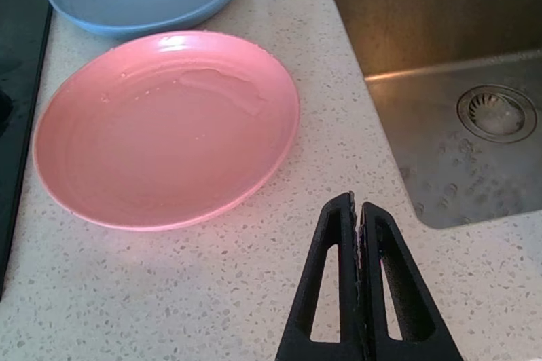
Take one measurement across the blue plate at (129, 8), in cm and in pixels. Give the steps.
Real span ≈ 15.8 cm
Opposite edges: (54, 8), (221, 8)
Span in pixels = 221 - 54 = 167 px
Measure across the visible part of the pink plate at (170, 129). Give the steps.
Real span ≈ 20.3 cm
Opposite edges: (39, 173), (296, 88)
Span in pixels = sqrt((296 - 39)^2 + (173 - 88)^2) = 271 px
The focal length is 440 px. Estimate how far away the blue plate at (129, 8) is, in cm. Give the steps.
Distance = focal length * real span / span in pixels = 440 * 15.8 / 167 = 41.6 cm
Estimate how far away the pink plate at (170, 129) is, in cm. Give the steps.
Distance = focal length * real span / span in pixels = 440 * 20.3 / 271 = 33.0 cm
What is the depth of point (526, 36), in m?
0.707
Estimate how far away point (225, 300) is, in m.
0.286
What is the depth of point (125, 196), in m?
0.328
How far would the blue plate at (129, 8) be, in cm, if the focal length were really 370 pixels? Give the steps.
Distance = focal length * real span / span in pixels = 370 * 15.8 / 167 = 35.0 cm
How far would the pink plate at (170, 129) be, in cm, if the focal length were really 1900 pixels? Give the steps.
Distance = focal length * real span / span in pixels = 1900 * 20.3 / 271 = 142.3 cm
